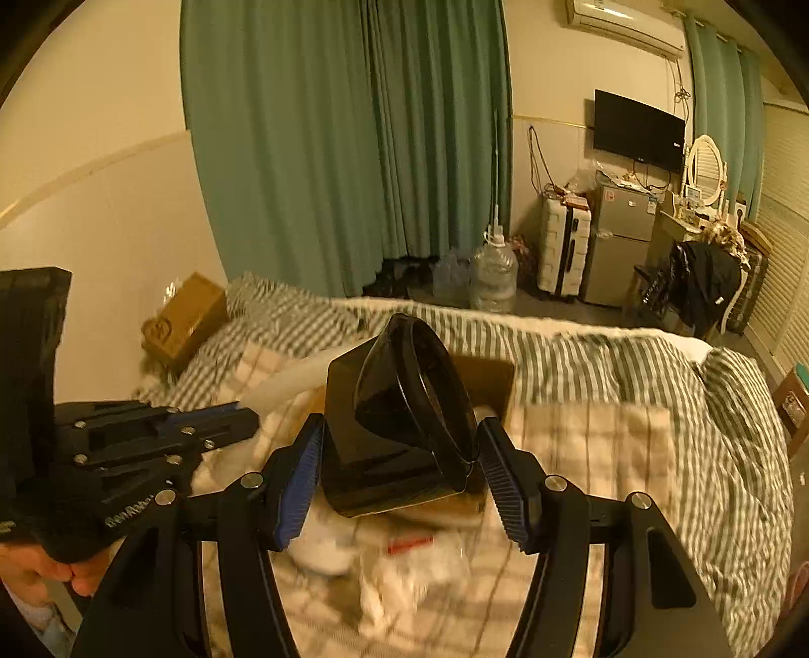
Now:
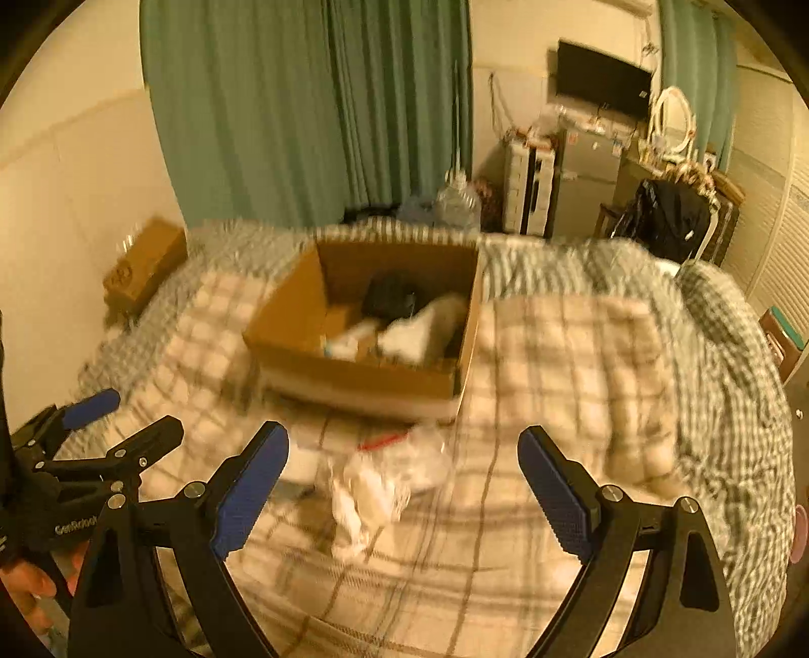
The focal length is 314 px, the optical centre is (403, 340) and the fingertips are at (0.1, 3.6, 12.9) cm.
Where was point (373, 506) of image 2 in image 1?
[395, 599]
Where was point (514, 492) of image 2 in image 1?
[518, 591]
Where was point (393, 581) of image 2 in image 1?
[408, 655]
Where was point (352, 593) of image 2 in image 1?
out of view
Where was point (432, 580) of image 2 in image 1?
[440, 657]
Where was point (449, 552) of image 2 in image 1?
[457, 635]
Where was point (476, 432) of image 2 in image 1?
[493, 537]
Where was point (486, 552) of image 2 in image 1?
[488, 637]
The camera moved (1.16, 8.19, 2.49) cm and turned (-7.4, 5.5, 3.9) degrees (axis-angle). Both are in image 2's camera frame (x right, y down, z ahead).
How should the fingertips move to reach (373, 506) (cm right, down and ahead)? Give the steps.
Same point in image 1: (395, 599)
Lens distortion: too large to triangulate
Estimated depth: about 22.7 cm
Right of the camera: about -2.4 cm
Down from the camera: about 13.4 cm
Offset = (right, down, depth) - fingertips = (-2.4, 13.4, 22.7) - (0.1, 3.6, 12.9) = (-2.5, 9.8, 9.8) cm
Between the fingers? no
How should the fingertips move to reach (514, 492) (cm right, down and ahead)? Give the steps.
Same point in image 1: (518, 591)
Lens distortion: too large to triangulate
Estimated depth: about 24.8 cm
Right of the camera: about 10.1 cm
Down from the camera: about 13.8 cm
Offset = (right, down, depth) - fingertips = (10.1, 13.8, 24.8) - (0.1, 3.6, 12.9) = (10.0, 10.2, 11.9) cm
Between the fingers? no
